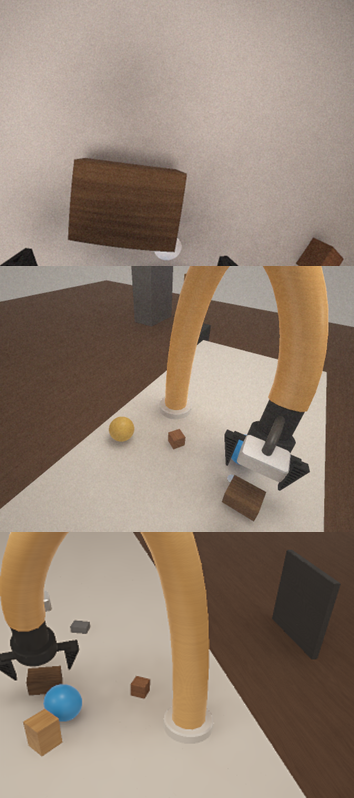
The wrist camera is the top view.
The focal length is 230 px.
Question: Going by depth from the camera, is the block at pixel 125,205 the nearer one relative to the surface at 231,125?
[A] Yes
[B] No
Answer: A

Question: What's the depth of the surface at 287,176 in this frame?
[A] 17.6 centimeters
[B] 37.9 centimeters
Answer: A

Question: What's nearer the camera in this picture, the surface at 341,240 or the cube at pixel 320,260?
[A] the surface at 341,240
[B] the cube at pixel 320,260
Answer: B

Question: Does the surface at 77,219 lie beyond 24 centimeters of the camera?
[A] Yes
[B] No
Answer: B

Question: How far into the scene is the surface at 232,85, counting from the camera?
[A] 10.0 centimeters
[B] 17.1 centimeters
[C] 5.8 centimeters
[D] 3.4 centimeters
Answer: B

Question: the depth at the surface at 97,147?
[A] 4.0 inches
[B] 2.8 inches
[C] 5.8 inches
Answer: C

